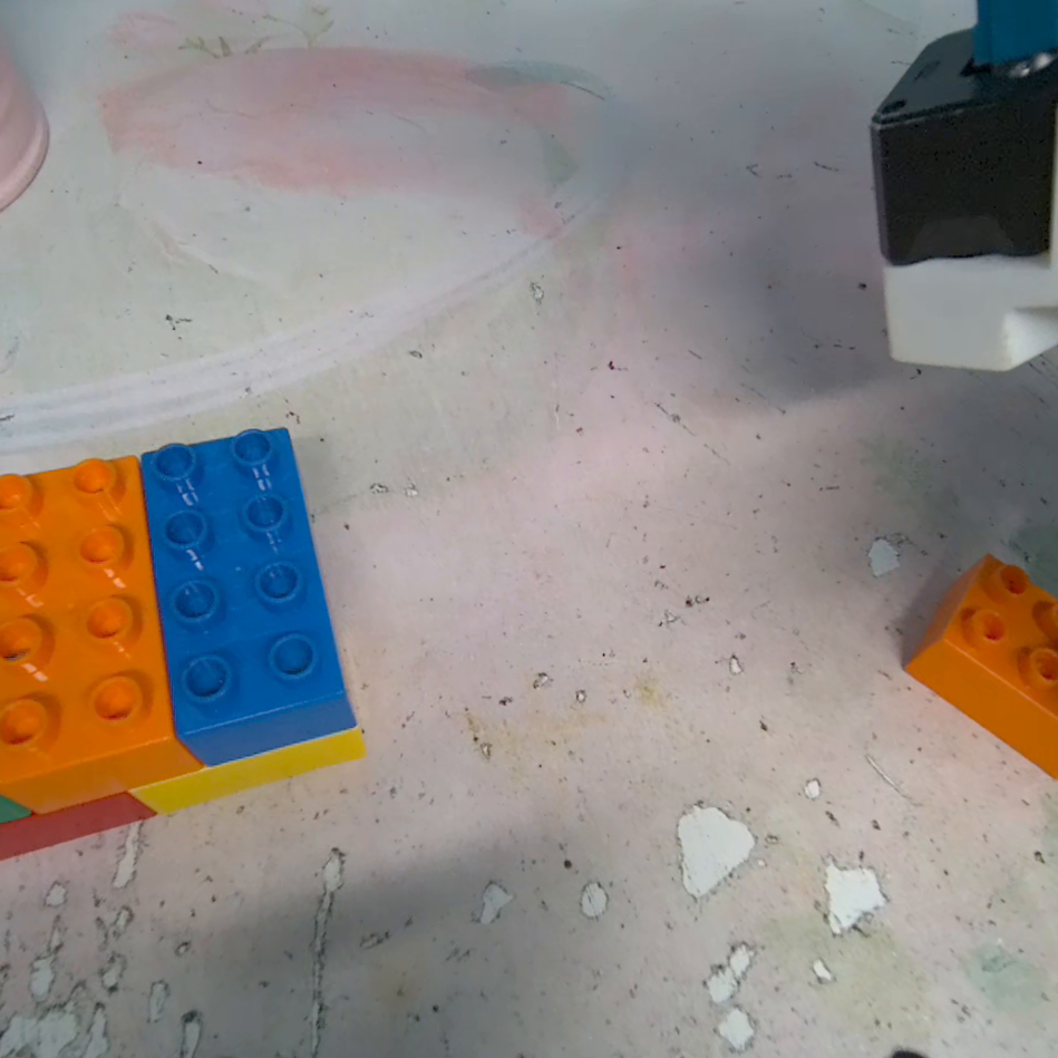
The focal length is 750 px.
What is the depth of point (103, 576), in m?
0.151
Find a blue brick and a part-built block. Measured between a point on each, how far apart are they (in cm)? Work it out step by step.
Blue brick: pixel (248, 629), depth: about 15.0 cm
Part-built block: pixel (77, 693), depth: about 14.2 cm
Gap across the image: about 3.1 cm
Depth gap = 15.0 - 14.2 = 0.8 cm
Distance = sqrt(gap across the image^2 + depth gap^2) = sqrt(3.1^2 + 0.8^2) = 3.2 cm
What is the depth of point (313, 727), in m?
0.156
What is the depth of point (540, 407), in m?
0.227
